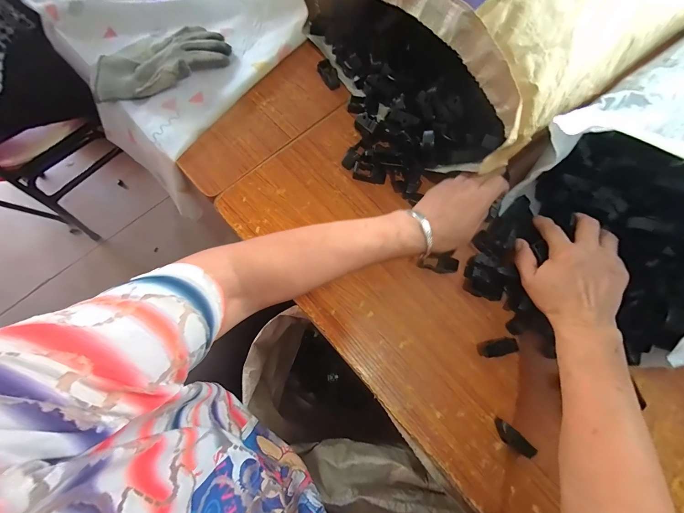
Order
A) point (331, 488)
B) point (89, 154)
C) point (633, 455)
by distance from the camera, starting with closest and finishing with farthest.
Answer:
1. point (633, 455)
2. point (331, 488)
3. point (89, 154)

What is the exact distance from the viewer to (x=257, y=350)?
45.5cm

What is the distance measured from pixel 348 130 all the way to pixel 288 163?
0.111 m

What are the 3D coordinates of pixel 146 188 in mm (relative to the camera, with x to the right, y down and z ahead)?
(-779, -271, 1163)

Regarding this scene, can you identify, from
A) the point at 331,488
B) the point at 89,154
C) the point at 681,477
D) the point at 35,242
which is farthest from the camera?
the point at 35,242

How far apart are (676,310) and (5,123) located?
1.240 metres

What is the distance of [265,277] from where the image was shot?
0.294 meters

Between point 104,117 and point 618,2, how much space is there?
2.393 feet

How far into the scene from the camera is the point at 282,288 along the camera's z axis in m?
0.310

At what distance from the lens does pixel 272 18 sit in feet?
1.754

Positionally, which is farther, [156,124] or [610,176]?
[156,124]

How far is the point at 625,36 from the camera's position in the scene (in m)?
0.335

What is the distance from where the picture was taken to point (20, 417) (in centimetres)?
13.9

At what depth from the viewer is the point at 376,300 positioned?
0.398 meters

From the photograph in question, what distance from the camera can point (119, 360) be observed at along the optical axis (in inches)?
7.11

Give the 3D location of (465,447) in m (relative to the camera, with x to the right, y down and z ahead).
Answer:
(0.149, 0.231, 0.353)

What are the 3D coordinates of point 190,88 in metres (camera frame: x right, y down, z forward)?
(-0.248, -0.274, 0.476)

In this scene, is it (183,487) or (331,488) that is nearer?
(183,487)

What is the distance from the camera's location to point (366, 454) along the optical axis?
0.480m

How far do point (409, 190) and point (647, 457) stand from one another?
357 mm

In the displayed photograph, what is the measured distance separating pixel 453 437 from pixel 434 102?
44.0 centimetres

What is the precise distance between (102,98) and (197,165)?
0.631 ft

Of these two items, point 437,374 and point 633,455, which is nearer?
point 633,455
